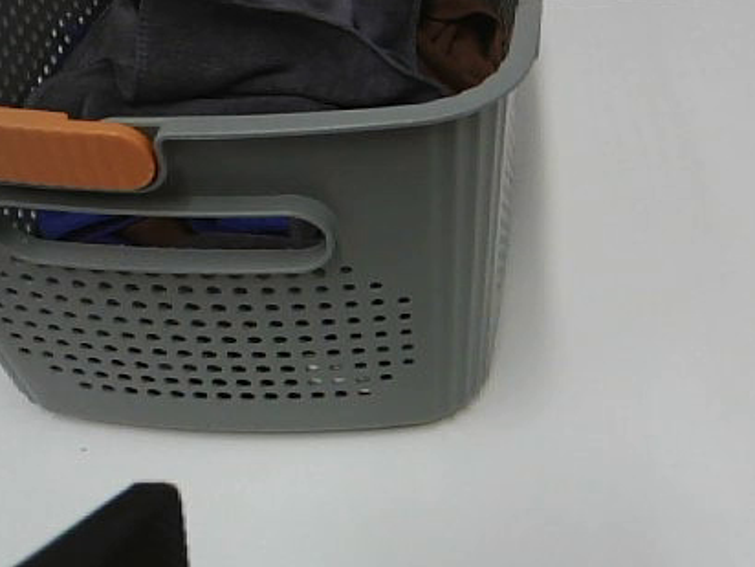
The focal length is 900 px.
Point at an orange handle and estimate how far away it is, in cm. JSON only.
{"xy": [19, 145], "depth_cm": 28.1}
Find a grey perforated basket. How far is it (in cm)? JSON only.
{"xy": [266, 301], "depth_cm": 34.9}
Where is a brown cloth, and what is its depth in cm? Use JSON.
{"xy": [459, 37], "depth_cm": 57.3}
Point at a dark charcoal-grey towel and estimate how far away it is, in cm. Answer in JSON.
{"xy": [250, 15], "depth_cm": 44.4}
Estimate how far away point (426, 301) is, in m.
0.359
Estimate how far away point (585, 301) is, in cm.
49.2
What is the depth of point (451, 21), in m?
0.574
